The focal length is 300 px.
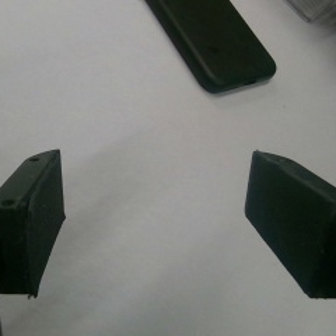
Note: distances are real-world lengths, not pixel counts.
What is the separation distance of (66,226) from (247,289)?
0.101 meters

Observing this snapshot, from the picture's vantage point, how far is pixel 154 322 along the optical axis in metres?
0.139

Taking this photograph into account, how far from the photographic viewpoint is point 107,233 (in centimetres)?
14.6

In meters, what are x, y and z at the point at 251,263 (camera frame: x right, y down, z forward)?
(0.045, 0.053, 0.177)

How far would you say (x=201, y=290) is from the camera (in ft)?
0.512

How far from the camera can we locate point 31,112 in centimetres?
15.2

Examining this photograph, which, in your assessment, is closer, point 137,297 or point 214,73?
point 137,297

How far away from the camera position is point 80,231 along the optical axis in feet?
0.458

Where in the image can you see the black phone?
(212, 41)

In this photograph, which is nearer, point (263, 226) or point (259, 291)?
point (263, 226)

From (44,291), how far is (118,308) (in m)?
0.034

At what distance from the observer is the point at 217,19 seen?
0.246 meters

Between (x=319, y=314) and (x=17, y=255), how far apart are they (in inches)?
7.05

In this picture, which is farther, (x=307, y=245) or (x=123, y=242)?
(x=123, y=242)

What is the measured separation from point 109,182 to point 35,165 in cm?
7.3

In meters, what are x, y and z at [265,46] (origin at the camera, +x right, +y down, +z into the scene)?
(0.083, -0.106, 0.278)

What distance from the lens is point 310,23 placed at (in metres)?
0.333

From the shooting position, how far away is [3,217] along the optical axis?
0.210 feet
